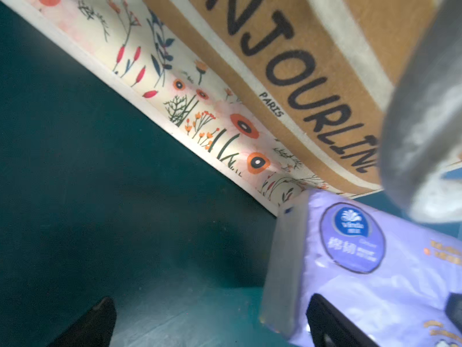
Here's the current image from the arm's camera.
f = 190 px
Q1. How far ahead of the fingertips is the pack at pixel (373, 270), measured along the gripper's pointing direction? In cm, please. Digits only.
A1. 2.0

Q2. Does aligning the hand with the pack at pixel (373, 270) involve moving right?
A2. yes

